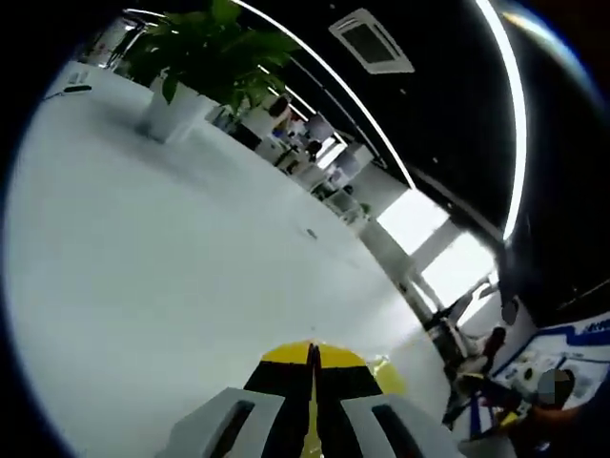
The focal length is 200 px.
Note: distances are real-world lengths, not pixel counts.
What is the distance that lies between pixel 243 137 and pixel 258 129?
21.9 centimetres

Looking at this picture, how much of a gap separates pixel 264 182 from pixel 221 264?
457mm

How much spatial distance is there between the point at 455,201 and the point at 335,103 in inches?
153.30

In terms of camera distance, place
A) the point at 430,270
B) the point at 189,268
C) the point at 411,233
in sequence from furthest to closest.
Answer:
the point at 411,233, the point at 430,270, the point at 189,268

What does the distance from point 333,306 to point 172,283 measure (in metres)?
0.271

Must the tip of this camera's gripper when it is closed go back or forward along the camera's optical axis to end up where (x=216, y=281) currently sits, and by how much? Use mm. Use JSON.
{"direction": "forward", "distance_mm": 71}

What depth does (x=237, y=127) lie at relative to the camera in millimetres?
2108

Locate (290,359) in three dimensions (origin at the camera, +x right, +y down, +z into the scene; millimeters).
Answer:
(-12, 51, 84)

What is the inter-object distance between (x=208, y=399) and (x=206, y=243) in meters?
0.177

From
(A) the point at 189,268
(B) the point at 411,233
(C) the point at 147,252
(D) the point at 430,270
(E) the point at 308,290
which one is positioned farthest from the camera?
(B) the point at 411,233

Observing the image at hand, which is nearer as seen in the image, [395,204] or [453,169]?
[453,169]

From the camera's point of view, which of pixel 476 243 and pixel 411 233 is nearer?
pixel 476 243

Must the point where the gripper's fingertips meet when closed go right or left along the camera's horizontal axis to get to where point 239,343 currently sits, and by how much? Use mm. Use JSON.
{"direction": "left", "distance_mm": 67}

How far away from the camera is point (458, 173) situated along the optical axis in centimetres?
288.5

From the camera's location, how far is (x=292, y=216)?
560 millimetres

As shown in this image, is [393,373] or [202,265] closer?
[202,265]

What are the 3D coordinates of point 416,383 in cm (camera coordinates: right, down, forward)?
(23.3, 30.9, 34.9)

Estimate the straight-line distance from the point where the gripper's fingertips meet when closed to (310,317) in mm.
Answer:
161

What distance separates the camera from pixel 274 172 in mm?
839

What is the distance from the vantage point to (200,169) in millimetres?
339

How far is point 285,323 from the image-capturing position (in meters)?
0.230

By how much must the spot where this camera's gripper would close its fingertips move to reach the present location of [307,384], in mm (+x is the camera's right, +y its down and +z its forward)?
(-1, 2, -59)

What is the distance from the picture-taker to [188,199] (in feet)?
0.813

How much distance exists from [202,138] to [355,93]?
12.726ft

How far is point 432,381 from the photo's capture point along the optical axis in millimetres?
427

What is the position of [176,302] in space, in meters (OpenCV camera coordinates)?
(-0.119, 0.046, 0.140)

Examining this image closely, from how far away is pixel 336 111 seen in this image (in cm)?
517.3
